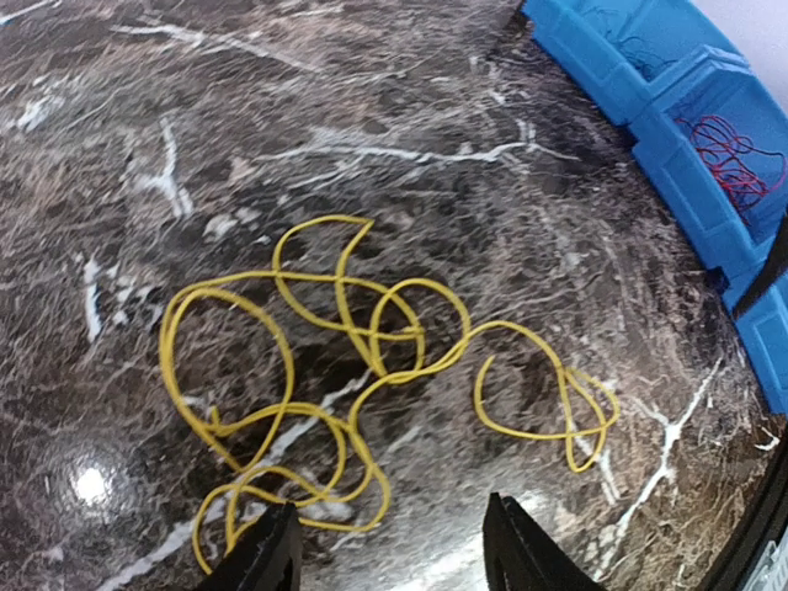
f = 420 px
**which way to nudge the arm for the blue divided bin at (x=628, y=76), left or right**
Right

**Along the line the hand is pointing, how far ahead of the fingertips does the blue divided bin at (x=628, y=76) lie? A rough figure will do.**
Approx. 0.26 m

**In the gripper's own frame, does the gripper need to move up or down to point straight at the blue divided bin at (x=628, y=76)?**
Up

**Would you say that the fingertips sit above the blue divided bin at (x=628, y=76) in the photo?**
No

